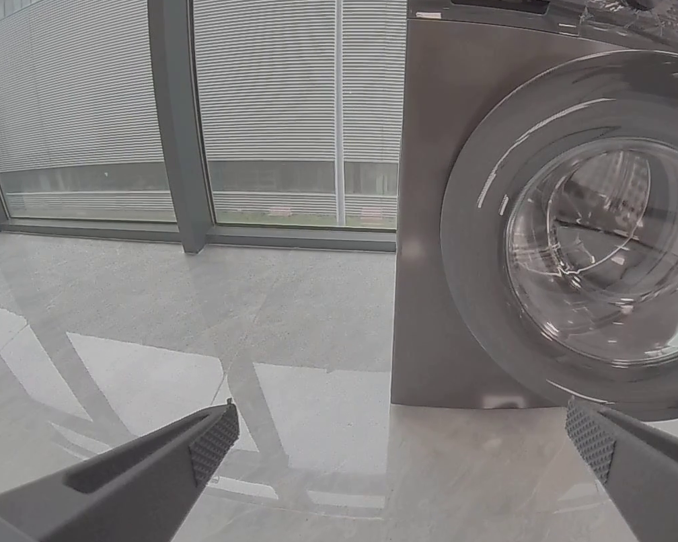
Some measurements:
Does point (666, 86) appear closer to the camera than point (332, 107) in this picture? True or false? true
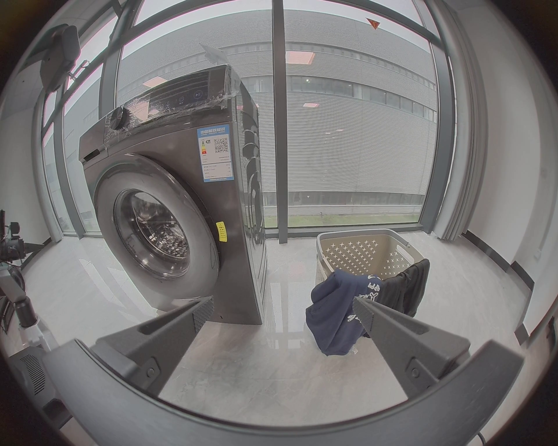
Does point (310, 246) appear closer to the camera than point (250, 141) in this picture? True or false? false
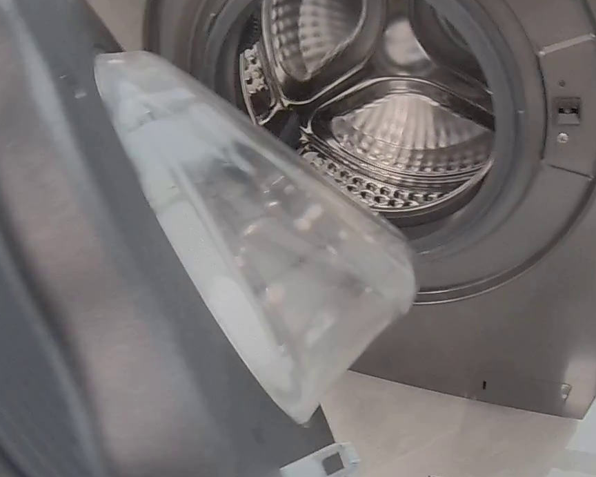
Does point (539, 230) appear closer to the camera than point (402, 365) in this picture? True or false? true
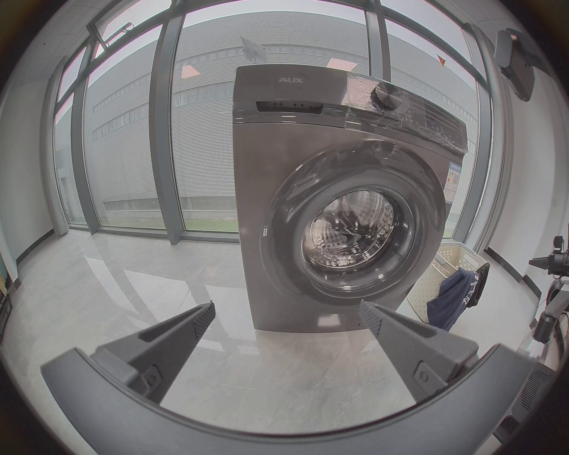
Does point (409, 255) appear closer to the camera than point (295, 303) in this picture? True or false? true
